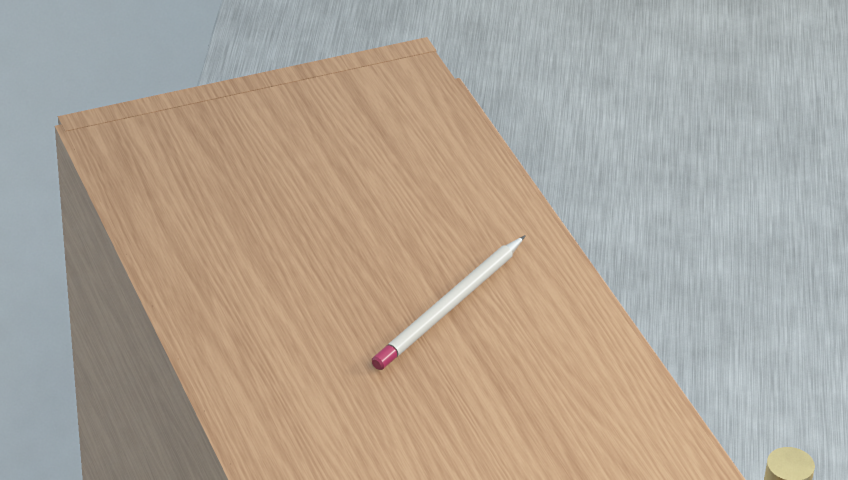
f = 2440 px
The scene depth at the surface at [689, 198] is 2.1 m.
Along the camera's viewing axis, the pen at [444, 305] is 1.1 m out.
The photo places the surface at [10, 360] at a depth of 3.1 m.
